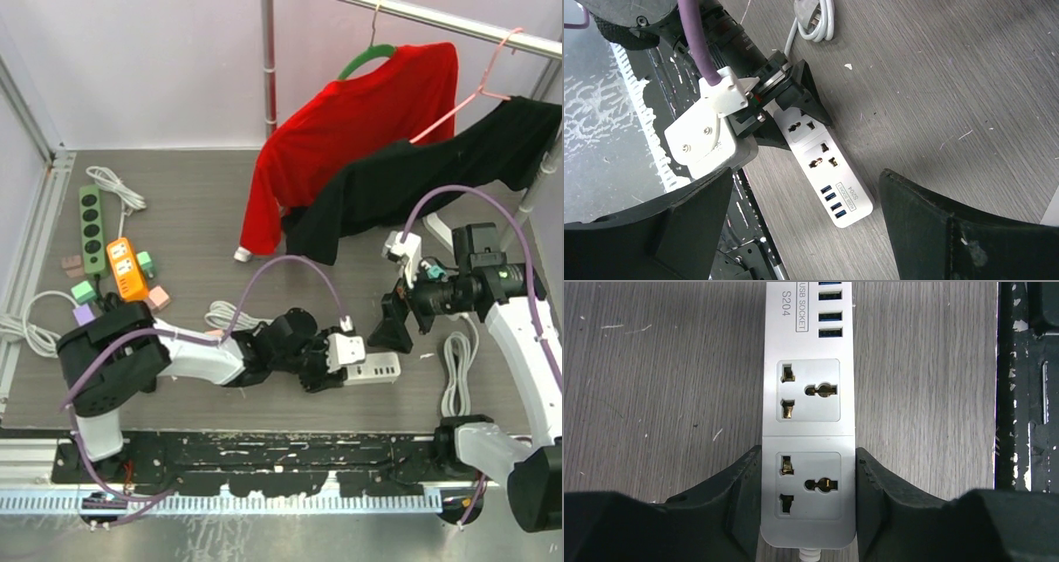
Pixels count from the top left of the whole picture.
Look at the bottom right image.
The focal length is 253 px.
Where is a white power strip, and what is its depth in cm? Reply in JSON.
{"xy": [809, 430], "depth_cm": 12.8}
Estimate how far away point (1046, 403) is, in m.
0.153
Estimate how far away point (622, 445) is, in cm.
17.1
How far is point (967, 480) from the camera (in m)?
0.152
